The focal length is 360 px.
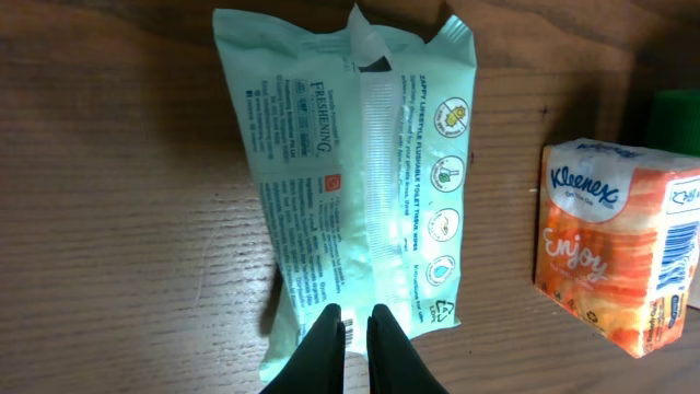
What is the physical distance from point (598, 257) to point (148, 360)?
0.180m

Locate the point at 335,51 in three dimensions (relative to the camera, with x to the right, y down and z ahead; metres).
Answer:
(-0.005, -0.041, 0.101)

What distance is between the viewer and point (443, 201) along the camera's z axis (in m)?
0.123

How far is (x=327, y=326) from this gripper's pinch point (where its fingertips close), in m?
0.018

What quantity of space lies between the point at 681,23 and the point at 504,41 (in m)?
0.092

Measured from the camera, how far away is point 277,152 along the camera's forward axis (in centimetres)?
9.9

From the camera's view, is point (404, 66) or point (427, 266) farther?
point (427, 266)

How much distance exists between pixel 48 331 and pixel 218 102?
10.1cm

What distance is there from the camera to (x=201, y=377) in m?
0.146

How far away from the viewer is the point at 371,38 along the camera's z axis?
10.0 cm

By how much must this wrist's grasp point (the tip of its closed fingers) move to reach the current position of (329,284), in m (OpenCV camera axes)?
(-0.006, -0.006, 0.018)

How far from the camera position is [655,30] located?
0.509ft

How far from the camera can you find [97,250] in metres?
0.120

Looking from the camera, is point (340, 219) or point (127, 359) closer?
point (340, 219)

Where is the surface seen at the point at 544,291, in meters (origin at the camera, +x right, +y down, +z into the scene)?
(0.092, 0.046, 0.171)

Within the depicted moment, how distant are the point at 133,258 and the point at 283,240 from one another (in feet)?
0.197

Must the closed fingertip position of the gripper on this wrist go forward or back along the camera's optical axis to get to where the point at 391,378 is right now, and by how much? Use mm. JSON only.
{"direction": "back", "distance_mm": 37}

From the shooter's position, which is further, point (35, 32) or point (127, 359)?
point (127, 359)

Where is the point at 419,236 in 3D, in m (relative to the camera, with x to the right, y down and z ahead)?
(0.023, 0.014, 0.123)

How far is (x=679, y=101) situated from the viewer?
140 millimetres

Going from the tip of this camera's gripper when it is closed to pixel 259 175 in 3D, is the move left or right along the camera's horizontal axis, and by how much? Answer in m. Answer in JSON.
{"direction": "left", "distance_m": 0.025}

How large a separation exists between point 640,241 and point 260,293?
0.458 ft

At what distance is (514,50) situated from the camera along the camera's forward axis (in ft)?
0.458

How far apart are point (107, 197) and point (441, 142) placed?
111mm

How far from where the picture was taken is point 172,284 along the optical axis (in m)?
0.130
